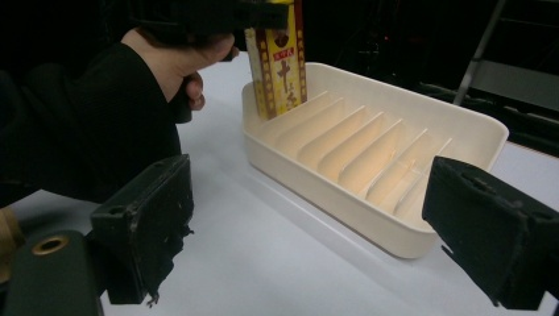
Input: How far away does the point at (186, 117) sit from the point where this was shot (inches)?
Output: 10.5
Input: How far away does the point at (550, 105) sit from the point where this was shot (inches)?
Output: 53.4
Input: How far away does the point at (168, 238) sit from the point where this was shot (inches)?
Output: 3.0
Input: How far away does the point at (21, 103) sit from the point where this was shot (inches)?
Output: 6.9
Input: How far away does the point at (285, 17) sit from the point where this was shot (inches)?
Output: 10.5
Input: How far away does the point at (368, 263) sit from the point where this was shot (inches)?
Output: 9.7
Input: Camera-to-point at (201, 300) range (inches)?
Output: 8.6
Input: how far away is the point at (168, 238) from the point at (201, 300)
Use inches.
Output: 6.8
